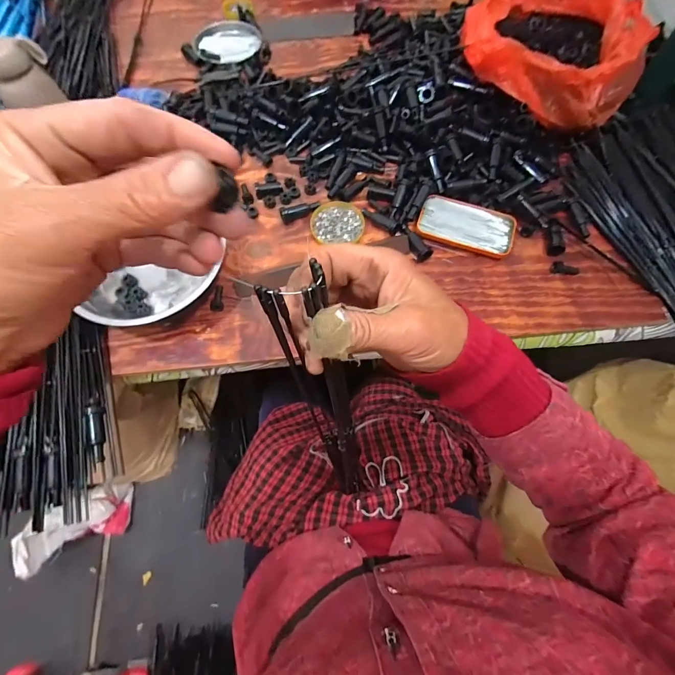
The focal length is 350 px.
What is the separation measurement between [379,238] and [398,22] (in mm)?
550

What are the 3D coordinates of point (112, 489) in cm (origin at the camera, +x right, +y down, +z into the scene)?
(-68.7, 46.4, 105.3)

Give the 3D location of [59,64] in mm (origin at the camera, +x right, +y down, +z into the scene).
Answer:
(-531, -521, 660)

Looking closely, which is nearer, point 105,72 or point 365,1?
point 105,72

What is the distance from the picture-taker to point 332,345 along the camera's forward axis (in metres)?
0.171

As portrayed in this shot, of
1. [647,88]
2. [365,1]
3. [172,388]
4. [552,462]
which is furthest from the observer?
[172,388]

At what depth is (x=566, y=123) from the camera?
1.865 ft

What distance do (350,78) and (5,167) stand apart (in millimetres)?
713

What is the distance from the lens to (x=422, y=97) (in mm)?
589

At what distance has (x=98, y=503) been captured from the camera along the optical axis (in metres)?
1.000

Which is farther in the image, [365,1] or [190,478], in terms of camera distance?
[190,478]

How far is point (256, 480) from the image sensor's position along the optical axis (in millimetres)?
566

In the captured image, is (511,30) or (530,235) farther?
(511,30)

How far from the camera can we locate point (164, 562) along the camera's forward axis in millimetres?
1032

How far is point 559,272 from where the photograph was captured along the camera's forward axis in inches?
20.56

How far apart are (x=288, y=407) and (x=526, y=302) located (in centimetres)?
44.1

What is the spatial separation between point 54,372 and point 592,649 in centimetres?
55.9

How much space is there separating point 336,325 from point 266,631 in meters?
0.426

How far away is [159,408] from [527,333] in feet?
3.211

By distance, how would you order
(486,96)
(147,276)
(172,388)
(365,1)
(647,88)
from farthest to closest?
(172,388), (365,1), (647,88), (486,96), (147,276)

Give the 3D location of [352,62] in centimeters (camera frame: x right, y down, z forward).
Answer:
(2.9, -54.6, 68.5)

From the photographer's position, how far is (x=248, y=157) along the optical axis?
1.997 feet

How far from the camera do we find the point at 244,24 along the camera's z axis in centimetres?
72.5
